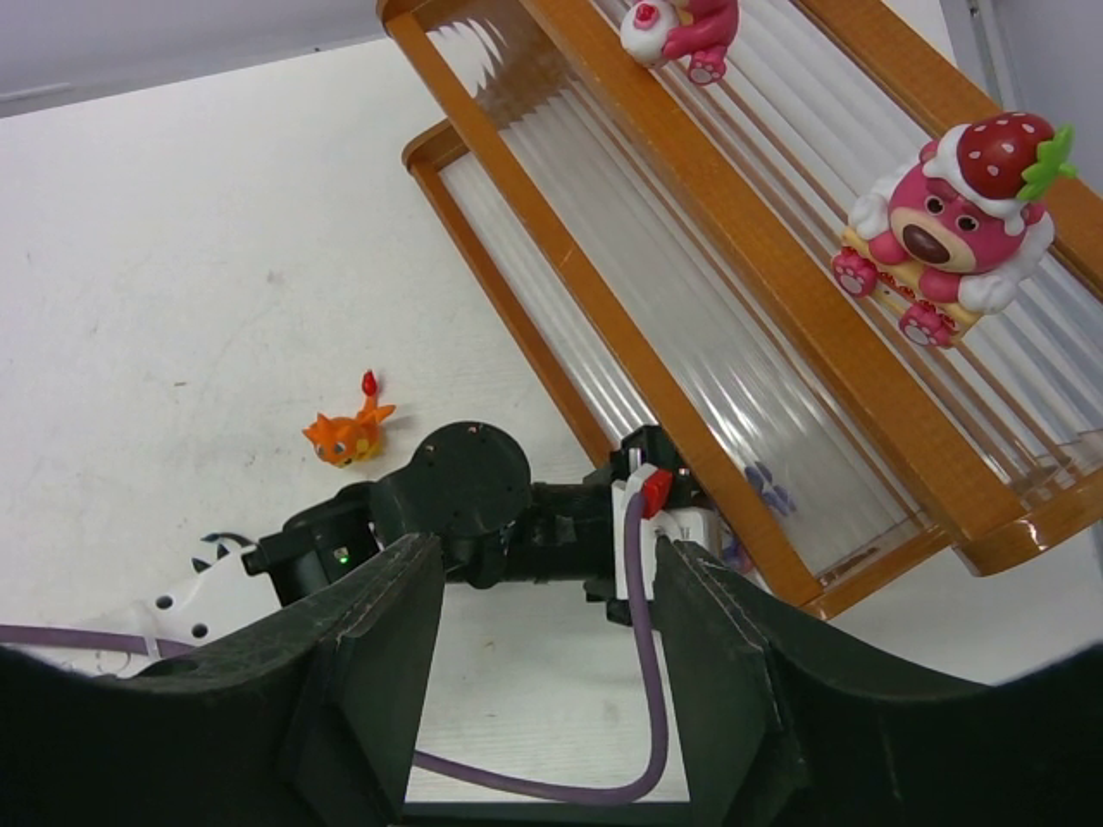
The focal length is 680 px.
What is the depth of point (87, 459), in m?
0.616
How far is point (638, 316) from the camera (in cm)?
54.6
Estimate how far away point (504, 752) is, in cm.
48.1
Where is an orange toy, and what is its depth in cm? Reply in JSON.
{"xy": [342, 440], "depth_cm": 50.8}
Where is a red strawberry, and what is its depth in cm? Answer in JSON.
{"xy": [997, 147], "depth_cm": 15.9}
